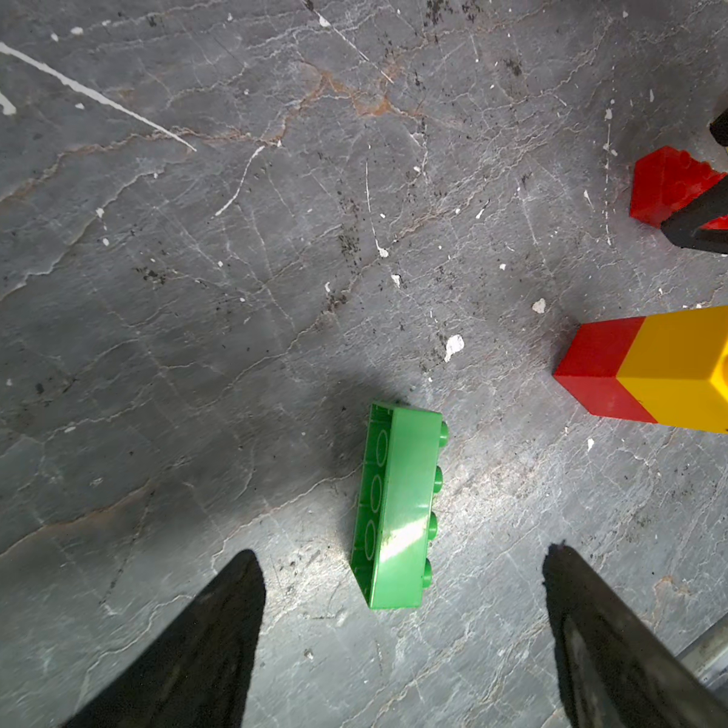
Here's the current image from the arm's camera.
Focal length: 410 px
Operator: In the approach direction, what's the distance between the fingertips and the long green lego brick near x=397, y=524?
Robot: 1.5 in
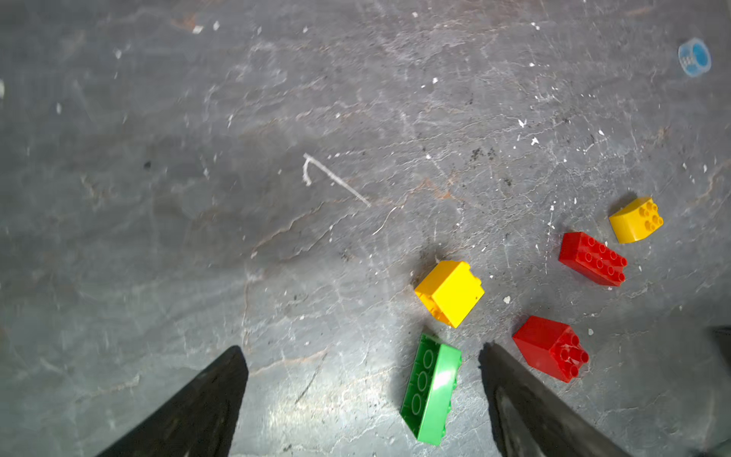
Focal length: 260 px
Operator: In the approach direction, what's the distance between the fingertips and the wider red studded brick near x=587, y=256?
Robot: 6.0 in
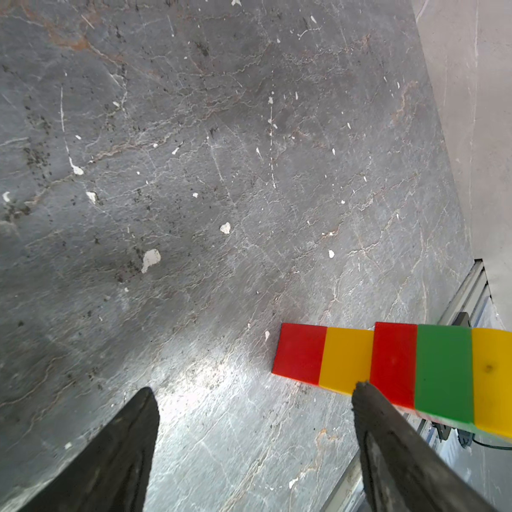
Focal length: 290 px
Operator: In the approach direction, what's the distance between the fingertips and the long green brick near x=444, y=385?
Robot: 0.6 in
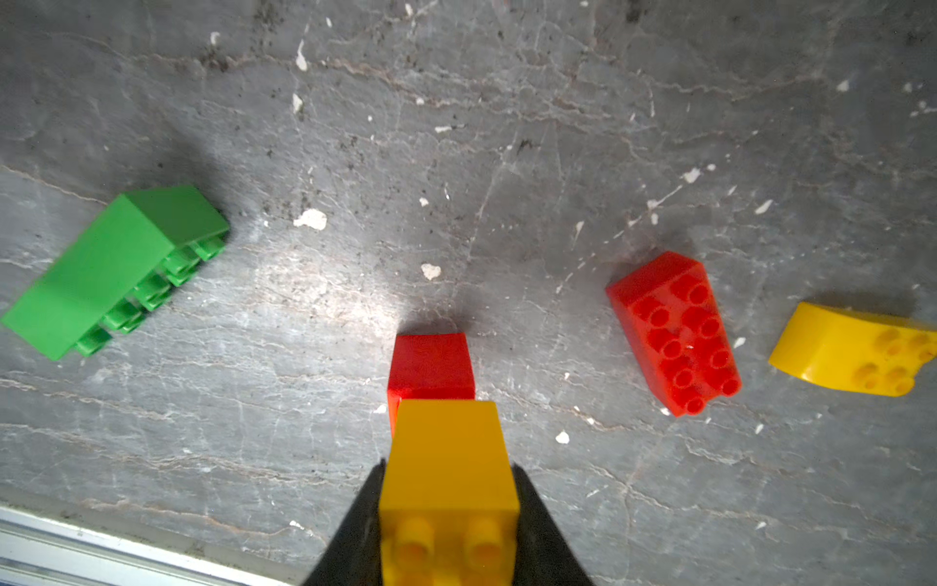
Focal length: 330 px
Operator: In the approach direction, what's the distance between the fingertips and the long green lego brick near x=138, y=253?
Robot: 1.3 in
